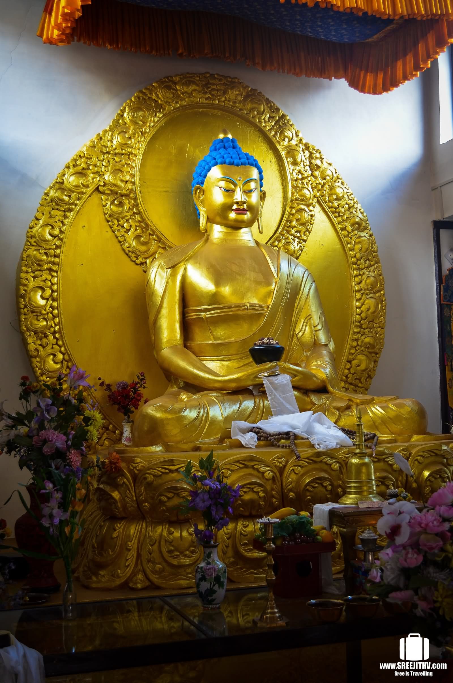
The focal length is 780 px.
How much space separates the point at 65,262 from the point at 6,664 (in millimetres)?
3355

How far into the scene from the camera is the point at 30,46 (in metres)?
5.31

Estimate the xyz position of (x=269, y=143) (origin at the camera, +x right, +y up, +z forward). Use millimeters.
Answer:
(327, 1510, 5934)

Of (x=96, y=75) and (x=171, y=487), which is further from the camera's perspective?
(x=96, y=75)

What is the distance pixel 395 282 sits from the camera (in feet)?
20.4

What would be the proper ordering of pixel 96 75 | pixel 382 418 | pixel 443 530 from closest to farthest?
pixel 443 530
pixel 382 418
pixel 96 75

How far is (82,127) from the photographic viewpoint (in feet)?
17.8

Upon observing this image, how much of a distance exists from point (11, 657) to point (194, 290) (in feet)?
10.7

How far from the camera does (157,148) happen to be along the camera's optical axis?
18.5ft

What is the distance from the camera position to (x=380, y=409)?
183 inches

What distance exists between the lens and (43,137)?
5.31 m

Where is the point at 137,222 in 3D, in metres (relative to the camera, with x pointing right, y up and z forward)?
(-0.63, 0.84, 5.50)

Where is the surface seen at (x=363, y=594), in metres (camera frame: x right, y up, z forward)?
(0.55, -1.02, 3.13)

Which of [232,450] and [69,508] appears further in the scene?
[232,450]

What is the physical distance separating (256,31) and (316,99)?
2.51 ft

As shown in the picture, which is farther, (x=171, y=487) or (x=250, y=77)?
(x=250, y=77)

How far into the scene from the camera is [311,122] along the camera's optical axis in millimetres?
6102

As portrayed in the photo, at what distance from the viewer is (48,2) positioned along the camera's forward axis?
15.6 ft

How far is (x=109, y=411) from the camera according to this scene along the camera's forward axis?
5242mm

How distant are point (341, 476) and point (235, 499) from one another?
2.06 ft

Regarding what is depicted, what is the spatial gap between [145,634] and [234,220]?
11.1ft

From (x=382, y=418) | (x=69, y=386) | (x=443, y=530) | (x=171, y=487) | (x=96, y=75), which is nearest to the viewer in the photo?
(x=443, y=530)

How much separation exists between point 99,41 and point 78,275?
1601 millimetres
